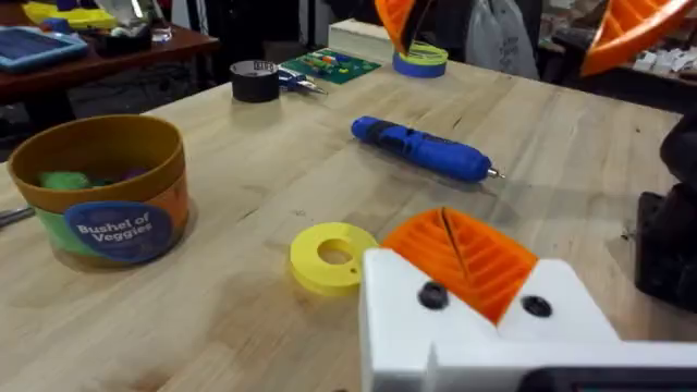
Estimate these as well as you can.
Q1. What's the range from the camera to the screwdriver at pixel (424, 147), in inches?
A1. 20.9 inches

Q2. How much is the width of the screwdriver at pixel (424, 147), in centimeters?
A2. 4.5 centimeters

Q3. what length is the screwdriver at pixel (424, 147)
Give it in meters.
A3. 0.221 meters

